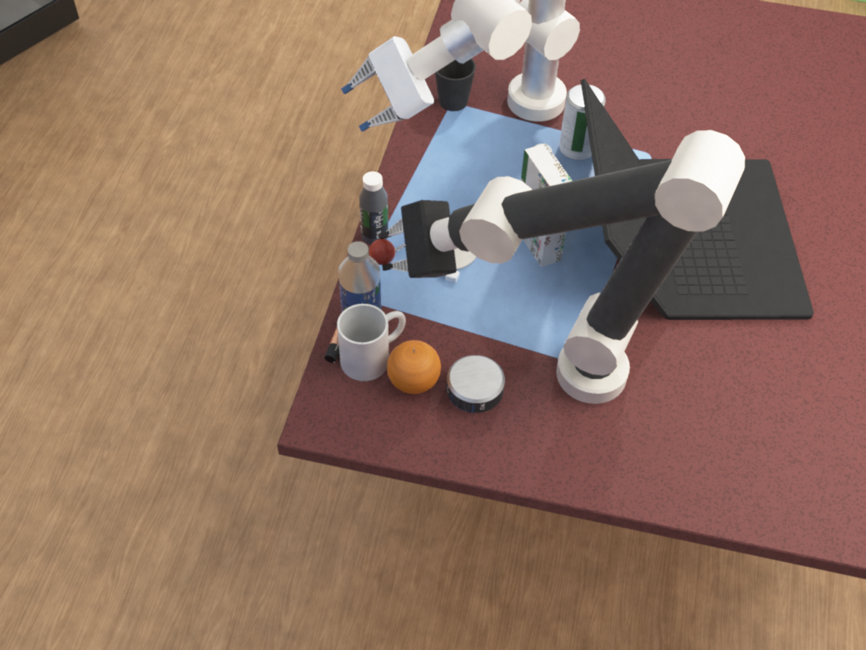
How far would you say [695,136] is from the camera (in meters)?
1.252

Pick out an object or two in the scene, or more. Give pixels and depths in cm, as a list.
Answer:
- ball (382, 251): 161.8 cm

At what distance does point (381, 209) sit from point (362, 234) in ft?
0.245

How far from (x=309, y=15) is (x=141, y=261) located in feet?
3.262

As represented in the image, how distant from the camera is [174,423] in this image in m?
2.278

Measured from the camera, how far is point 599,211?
52.01 inches

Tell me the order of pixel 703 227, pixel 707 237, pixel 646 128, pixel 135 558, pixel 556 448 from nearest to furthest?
pixel 703 227
pixel 556 448
pixel 707 237
pixel 646 128
pixel 135 558

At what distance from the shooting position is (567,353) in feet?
5.050

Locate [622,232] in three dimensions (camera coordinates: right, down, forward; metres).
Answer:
(0.283, -0.139, 1.615)

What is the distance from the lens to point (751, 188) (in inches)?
73.04

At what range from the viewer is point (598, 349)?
59.08 inches

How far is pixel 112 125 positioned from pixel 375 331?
4.957ft

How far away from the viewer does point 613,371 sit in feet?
5.217

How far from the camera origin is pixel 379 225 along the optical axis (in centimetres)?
174.2

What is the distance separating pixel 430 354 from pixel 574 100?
1.797ft

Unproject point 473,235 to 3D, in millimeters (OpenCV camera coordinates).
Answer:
(53, -119, 1440)

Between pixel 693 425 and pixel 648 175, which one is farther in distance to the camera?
pixel 693 425
